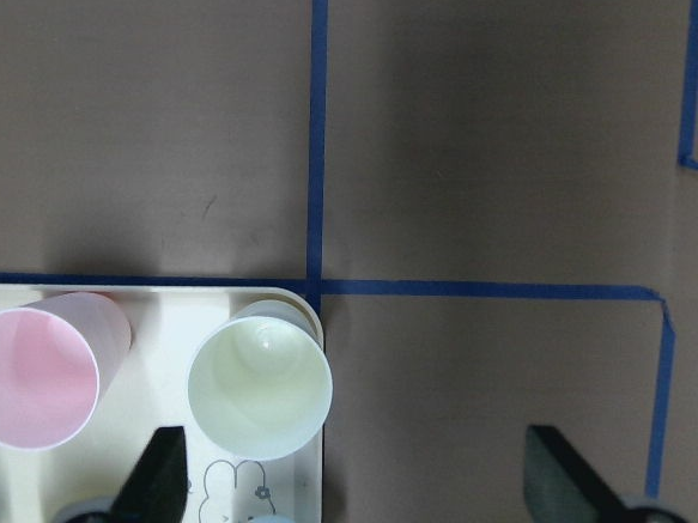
the pink cup L/R	left
the pink cup distance along gripper axis (mm)	153
